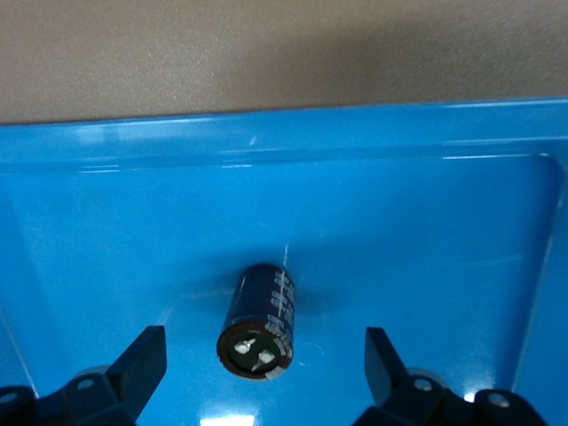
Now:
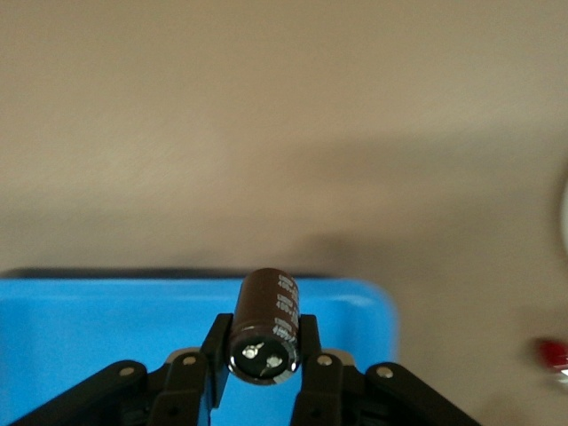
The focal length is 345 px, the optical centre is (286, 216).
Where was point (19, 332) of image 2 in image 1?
[2, 229]
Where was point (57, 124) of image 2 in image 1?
out of view
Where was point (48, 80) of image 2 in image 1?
out of view
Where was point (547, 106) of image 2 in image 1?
out of view
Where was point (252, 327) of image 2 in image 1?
moved
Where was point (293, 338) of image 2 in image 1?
moved
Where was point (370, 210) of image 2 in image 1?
out of view
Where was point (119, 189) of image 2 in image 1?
out of view
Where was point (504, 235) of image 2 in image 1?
out of view
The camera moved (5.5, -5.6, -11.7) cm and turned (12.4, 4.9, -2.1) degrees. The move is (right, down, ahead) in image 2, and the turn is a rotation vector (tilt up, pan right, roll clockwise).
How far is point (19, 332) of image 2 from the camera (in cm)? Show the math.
Match in image 1: (2, 229)
Lens distortion: small
With the camera's turn undone = (2, 229) rotated by (-12.4, -4.9, 2.1) degrees = (-63, 297)
Disparity in x = -63 - 19 = -82 px
Pixels from centre = -63 - 286 = -349 px
Depth = (focal length · move right - pixels from centre · move ahead) / disparity = (345 · 5.5 - (-349) · (-11.7)) / (-82) = (1897.5 - 4083.3) / (-82) = -2185.8 / (-82) = 26.7 cm
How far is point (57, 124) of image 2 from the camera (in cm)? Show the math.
Match in image 1: out of view, so can't triangulate
Depth by eye ≈ 24.8 cm
